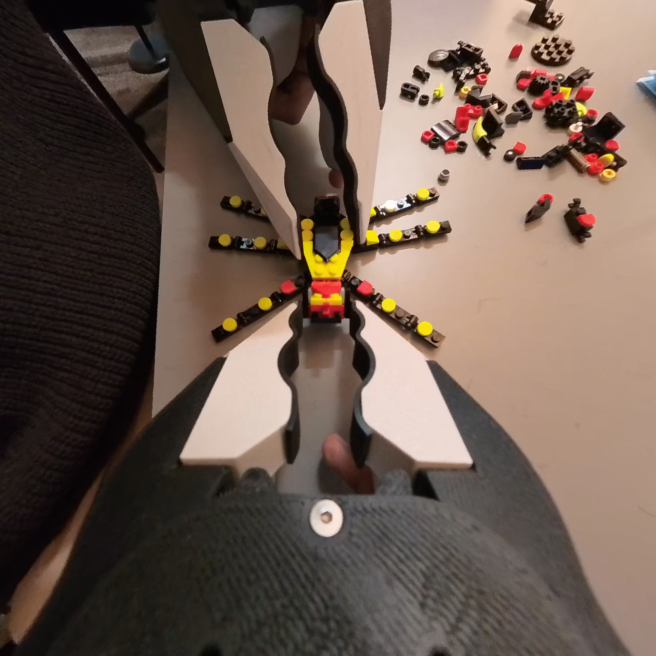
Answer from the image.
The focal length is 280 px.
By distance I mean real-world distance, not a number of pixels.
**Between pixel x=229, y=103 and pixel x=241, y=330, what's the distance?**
Approximately 111 millimeters.

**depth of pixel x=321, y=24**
Somewhere near 131 millimeters.

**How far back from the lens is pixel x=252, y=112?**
Estimated at 124 millimeters.

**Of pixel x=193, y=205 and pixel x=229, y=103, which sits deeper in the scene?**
Pixel x=193, y=205 sits farther back.

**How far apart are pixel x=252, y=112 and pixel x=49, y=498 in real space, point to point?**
219 millimeters or so.

